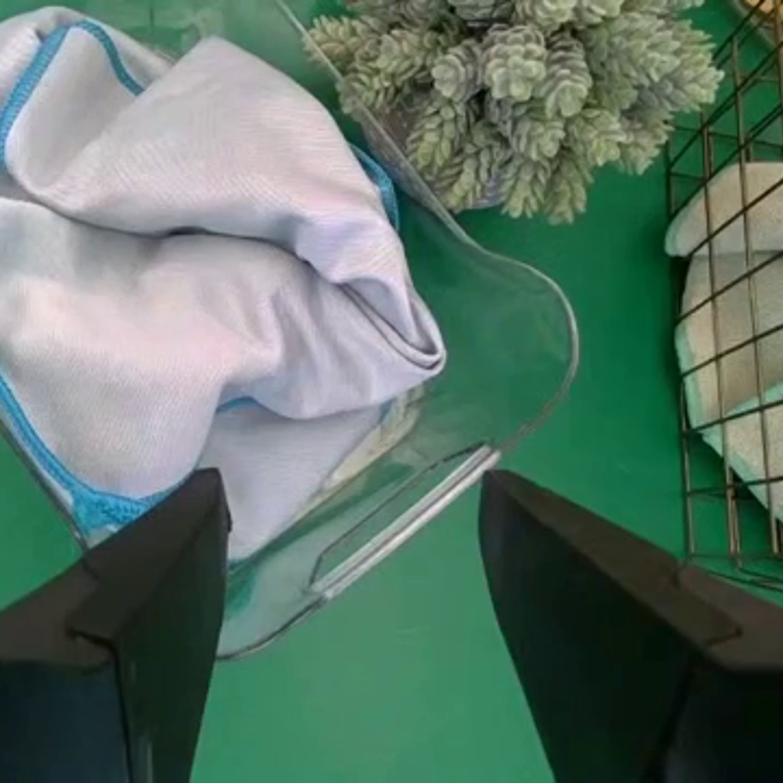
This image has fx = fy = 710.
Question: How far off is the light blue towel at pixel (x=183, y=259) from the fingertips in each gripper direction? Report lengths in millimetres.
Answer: That's 50 mm left, 11 mm up and 165 mm forward.

